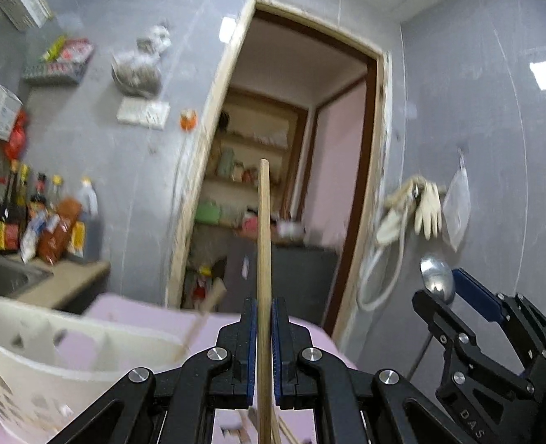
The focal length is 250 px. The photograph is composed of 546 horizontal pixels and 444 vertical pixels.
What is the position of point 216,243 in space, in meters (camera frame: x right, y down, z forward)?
(-0.477, 0.183, 2.105)

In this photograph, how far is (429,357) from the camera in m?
0.67

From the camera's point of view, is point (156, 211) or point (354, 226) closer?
point (156, 211)

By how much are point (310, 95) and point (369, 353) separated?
219.4cm

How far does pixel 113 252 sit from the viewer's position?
2.279ft

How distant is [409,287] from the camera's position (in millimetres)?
863

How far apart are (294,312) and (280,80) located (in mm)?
1985

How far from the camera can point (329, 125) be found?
6.101 ft

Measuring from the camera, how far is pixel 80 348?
24.5 cm

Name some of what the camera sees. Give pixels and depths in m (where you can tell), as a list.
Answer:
- white slotted utensil basket [29,357]
- pink cloth [161,320]: 0.413 m
- open doorway [280,192]: 2.252 m
- wooden chopstick [264,250]: 0.140 m
- spoon [437,277]: 0.148 m

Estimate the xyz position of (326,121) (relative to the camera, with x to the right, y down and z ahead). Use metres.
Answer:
(0.436, -0.818, 1.923)

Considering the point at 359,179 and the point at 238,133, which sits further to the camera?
the point at 238,133

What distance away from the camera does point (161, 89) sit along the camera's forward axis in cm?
71.6

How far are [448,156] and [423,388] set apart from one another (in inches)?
33.72

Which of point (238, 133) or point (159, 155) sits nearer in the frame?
point (159, 155)

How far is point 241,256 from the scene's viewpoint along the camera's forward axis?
139.6 centimetres

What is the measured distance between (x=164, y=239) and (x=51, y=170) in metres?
0.49

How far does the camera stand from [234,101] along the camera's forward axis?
6.908 ft
